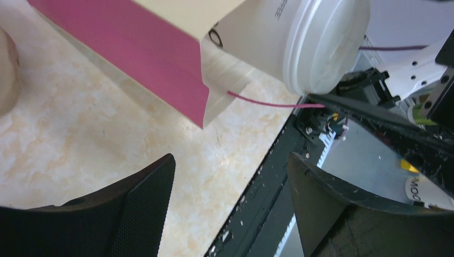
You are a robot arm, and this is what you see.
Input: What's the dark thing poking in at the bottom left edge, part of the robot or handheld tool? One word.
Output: Gripper
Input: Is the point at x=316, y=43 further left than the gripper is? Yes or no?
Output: No.
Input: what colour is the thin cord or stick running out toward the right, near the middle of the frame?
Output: It's a pinkish-purple colour.
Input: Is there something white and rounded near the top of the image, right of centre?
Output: Yes, there is.
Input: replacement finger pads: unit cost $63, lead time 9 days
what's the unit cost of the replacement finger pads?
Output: The replacement finger pads cost $63 per unit.
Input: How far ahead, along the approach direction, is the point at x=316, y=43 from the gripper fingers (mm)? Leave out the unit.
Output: 47
